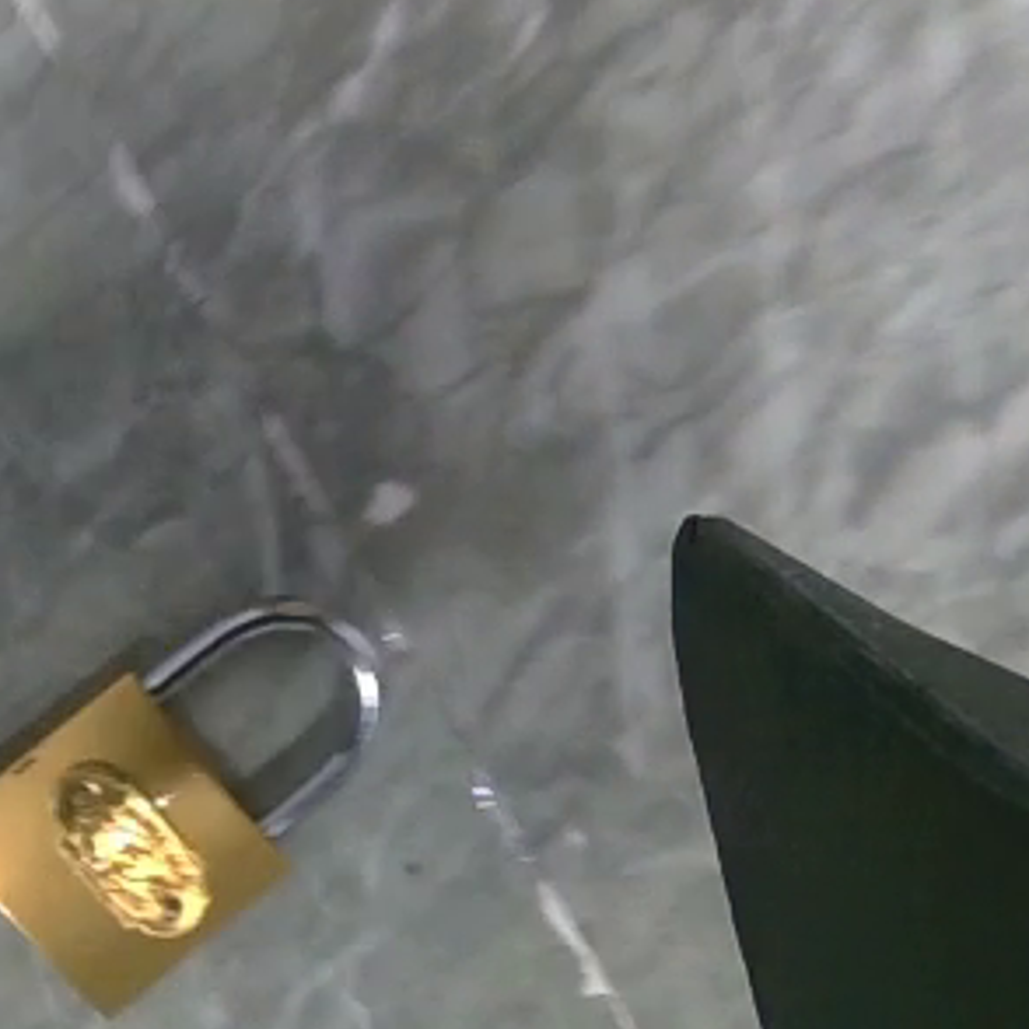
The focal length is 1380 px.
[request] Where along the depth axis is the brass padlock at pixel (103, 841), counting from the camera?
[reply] Approximately 17.5 centimeters.
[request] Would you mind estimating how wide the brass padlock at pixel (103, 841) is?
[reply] Approximately 3.5 centimeters.
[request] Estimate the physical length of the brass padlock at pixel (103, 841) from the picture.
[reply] Approximately 5.9 centimeters.
